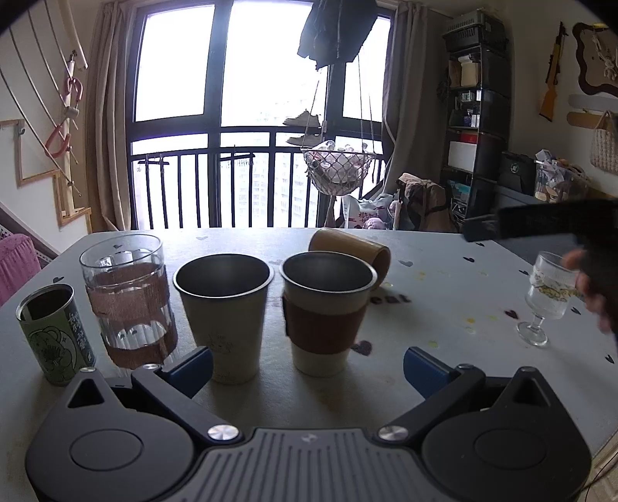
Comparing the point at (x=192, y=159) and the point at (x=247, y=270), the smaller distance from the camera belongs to the point at (x=247, y=270).
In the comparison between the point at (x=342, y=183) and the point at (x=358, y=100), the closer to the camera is the point at (x=342, y=183).
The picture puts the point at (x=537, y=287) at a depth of 290 mm.
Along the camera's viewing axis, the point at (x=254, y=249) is 536 mm out.
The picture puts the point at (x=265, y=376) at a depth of 258 mm.
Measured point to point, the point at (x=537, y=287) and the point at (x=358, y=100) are 1910 mm apart.
